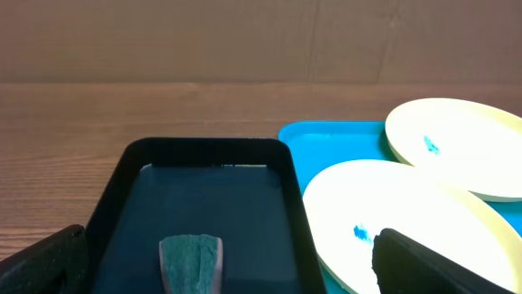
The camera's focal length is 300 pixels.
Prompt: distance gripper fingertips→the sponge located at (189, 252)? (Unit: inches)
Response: 6.2 inches

